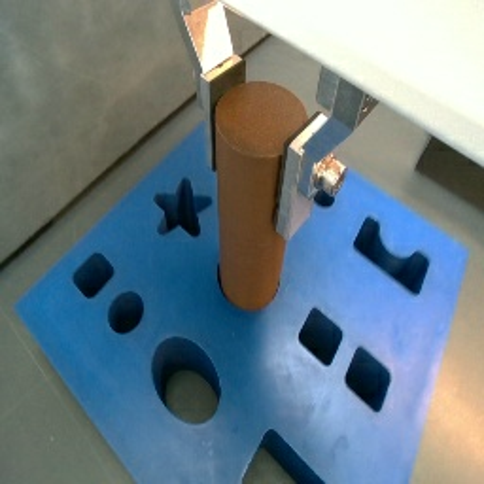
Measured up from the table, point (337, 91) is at 7 inches.
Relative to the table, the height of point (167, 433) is 2 inches.
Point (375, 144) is 0 inches above the table.
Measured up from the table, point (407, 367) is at 2 inches.
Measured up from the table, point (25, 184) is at 1 inch.
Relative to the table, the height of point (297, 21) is 7 inches.
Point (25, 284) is 0 inches above the table.
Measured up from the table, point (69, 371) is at 2 inches.
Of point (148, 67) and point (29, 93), point (29, 93) is higher.
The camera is 9 inches above the table.
